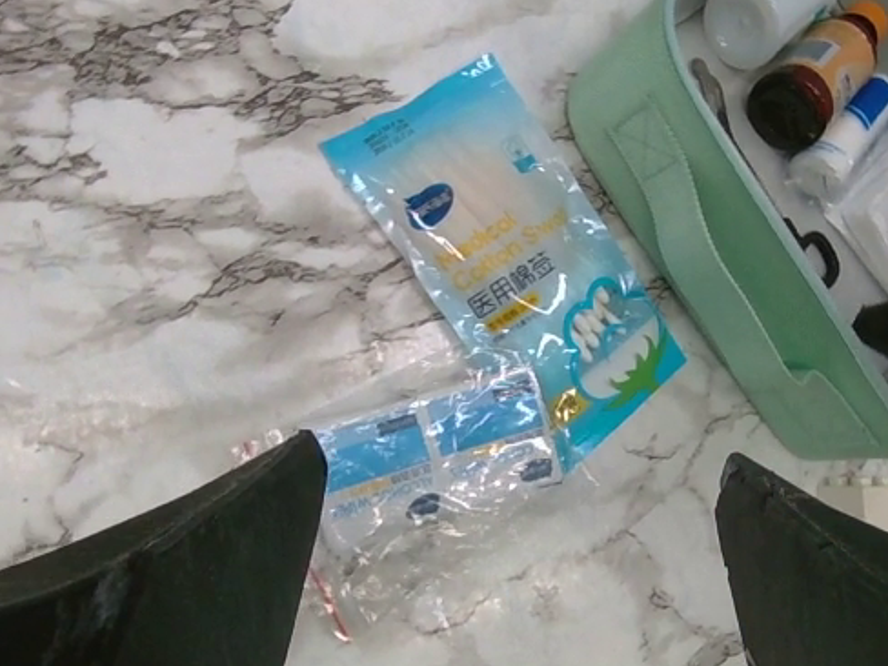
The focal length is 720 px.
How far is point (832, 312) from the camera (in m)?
0.300
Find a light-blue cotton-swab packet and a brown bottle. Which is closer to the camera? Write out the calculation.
Light-blue cotton-swab packet: at (459, 171), depth ≈ 31.3 cm
Brown bottle: at (792, 106), depth ≈ 36.9 cm
Comparison: 31.3 < 36.9
Closer to the camera: light-blue cotton-swab packet
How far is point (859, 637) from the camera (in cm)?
8.3
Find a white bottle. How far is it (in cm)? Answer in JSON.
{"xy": [763, 6], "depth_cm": 35.3}
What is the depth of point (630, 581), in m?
0.338
